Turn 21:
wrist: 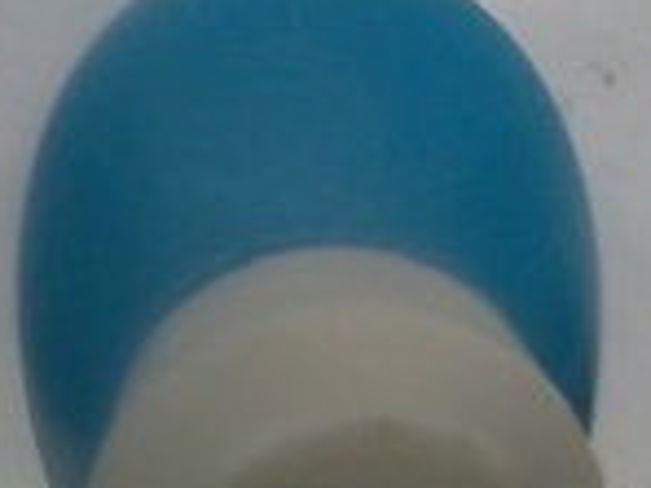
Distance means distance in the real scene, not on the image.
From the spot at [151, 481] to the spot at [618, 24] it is 20.0 cm.
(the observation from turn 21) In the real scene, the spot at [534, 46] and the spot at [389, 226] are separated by 17.2 cm, point to point.
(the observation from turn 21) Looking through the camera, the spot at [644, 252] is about 24.5 cm away.
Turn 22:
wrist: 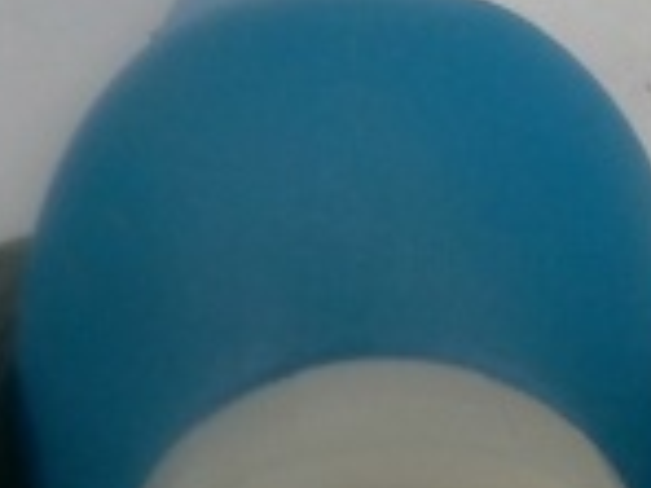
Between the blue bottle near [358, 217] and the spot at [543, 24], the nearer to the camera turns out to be the blue bottle near [358, 217].
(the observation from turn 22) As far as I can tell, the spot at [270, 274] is 7.2 cm from the camera.
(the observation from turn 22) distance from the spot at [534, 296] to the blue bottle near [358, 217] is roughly 1.5 cm
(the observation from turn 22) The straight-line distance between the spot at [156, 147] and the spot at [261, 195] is 1.0 cm.
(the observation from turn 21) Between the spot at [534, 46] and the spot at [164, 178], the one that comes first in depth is the spot at [164, 178].
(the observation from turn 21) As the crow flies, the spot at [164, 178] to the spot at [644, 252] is 19.8 cm.
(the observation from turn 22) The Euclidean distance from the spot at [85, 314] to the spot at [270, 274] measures 1.7 cm.
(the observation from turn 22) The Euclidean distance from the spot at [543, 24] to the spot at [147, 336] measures 15.9 cm.
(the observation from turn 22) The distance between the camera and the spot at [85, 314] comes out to 7.7 cm.
